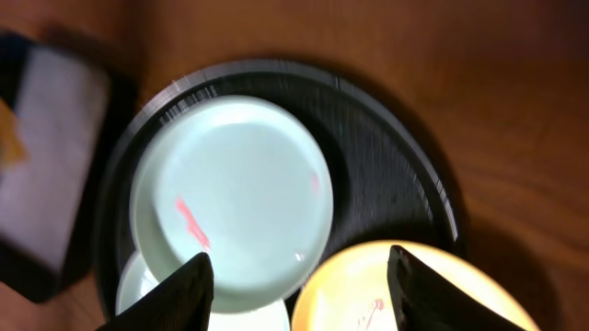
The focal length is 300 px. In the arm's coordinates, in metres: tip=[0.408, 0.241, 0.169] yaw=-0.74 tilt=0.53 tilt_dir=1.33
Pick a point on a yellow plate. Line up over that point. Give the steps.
Yellow plate: at (344, 299)
Spot straight below the gripper: (346, 209)
Gap right in the image ≈ -0.001 m
Gap up in the image ≈ -0.076 m
Image right, in the arm's axes = (cos(yaw), sin(yaw)) = (cos(-0.74), sin(-0.74)) = (0.738, -0.674)
Image up, in the arm's axes = (-sin(yaw), cos(yaw)) = (0.674, 0.738)
Move = gap right · image right + gap up · image up = -0.001 · (0.738, -0.674) + (-0.076) · (0.674, 0.738) = (-0.052, -0.055) m
Target = tip + move = (0.408, 0.241) + (-0.052, -0.055) = (0.356, 0.186) m
Distance to move = √((-0.052)² + (-0.055)²) = 0.076 m
Already lined up (within 0.02 m)? 0.076 ≥ 0.02, so no
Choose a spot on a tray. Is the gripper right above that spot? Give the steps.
Tray: at (398, 202)
Spot straight below the gripper: (346, 209)
Gap right in the image ≈ 0.044 m
Gap up in the image ≈ 0.008 m
Image right, in the arm's axes = (cos(yaw), sin(yaw)) = (cos(-0.74), sin(-0.74)) = (0.738, -0.674)
Image up, in the arm's axes = (-sin(yaw), cos(yaw)) = (0.674, 0.738)
Move = gap right · image right + gap up · image up = 0.044 · (0.738, -0.674) + 0.008 · (0.674, 0.738) = (0.038, -0.024) m
Target = tip + move = (0.408, 0.241) + (0.038, -0.024) = (0.446, 0.217) m
Distance to move = √(0.038² + (-0.024)²) = 0.045 m
Lined up (within 0.02 m)? 0.045 ≥ 0.02, so no
